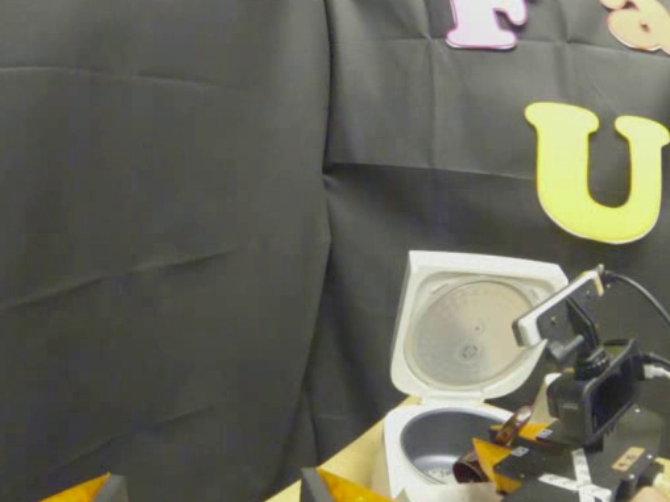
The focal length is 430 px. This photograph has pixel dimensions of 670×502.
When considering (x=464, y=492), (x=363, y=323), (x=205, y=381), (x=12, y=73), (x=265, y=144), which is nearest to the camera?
(x=464, y=492)

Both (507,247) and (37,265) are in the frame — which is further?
(507,247)

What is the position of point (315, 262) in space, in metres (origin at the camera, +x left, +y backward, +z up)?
(0.051, -1.142, -0.036)

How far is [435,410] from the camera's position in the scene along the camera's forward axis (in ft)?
2.05

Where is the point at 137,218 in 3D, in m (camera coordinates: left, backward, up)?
(0.346, -0.688, 0.073)

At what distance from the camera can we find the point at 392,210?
1.12 m

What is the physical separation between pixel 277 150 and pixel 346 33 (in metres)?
0.53

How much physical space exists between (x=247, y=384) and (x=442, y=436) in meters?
0.52

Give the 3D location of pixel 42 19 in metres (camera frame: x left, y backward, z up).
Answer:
(0.442, -0.481, 0.475)

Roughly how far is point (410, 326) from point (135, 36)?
75.4cm

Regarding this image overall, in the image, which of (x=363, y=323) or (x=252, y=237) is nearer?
(x=252, y=237)

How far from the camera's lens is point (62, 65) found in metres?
0.53

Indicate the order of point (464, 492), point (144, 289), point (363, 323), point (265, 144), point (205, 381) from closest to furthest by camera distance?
point (464, 492) < point (144, 289) < point (205, 381) < point (265, 144) < point (363, 323)

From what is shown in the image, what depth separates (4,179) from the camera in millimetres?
476

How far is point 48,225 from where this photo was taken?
1.790 ft

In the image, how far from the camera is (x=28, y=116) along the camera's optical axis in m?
0.50

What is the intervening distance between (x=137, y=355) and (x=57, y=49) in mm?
659

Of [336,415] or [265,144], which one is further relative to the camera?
[336,415]

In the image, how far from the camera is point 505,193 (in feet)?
3.15

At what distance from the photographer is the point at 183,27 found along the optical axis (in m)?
0.73

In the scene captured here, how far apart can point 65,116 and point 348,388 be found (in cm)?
109.1

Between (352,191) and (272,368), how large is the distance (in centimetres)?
58.7

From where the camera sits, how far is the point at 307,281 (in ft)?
3.68
